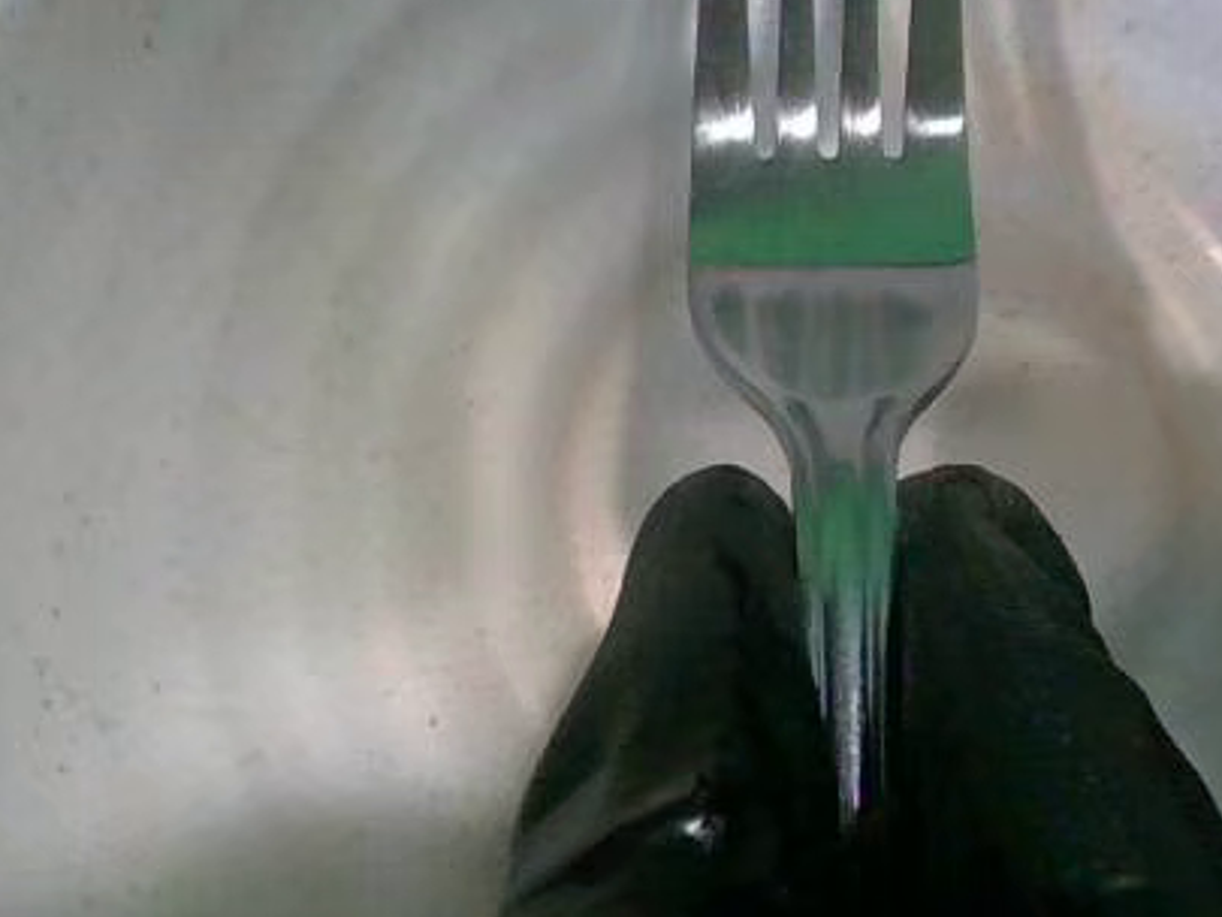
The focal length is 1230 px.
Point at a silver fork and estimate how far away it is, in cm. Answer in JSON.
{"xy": [831, 282], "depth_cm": 10.5}
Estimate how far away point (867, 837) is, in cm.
7.1
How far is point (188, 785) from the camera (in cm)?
10.2
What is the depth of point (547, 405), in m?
0.12
